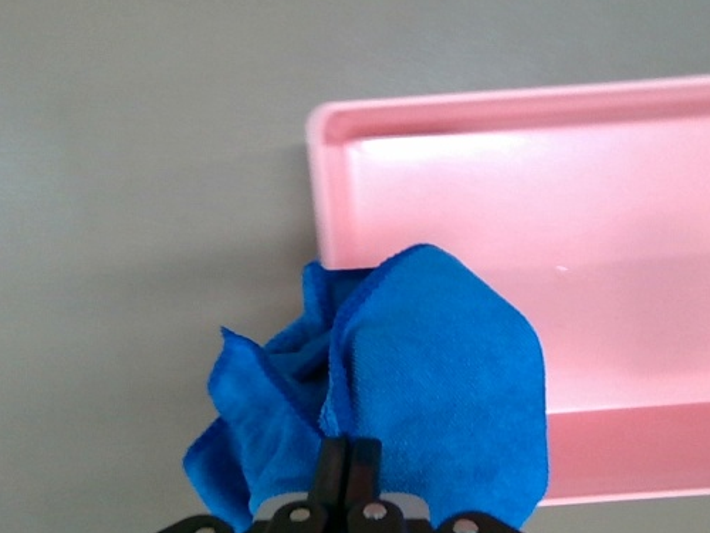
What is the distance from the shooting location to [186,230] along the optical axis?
1.312 ft

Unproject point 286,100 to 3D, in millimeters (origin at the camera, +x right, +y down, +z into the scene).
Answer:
(-47, -114, 379)

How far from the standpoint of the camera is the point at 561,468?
35.1 cm

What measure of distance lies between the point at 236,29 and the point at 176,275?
17.6 centimetres

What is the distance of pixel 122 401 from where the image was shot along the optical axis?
427 millimetres

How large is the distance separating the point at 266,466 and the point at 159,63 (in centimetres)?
31.6

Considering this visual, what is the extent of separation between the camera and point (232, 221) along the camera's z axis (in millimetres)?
397

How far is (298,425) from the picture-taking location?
158mm

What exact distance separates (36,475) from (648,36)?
0.557 meters

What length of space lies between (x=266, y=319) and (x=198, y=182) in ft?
0.356

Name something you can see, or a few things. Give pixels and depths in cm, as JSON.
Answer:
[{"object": "cloth", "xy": [399, 387], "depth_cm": 15.7}]

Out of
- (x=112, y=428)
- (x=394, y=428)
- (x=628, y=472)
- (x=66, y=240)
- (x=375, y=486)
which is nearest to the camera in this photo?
(x=375, y=486)

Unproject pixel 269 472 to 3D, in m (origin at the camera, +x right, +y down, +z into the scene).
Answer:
(-0.024, 0.057, 0.153)

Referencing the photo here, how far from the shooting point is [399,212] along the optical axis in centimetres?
38.5

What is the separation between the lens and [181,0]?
1.218 ft

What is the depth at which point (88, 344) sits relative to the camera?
0.420m

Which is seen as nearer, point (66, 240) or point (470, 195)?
point (470, 195)

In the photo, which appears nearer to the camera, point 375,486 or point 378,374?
point 375,486
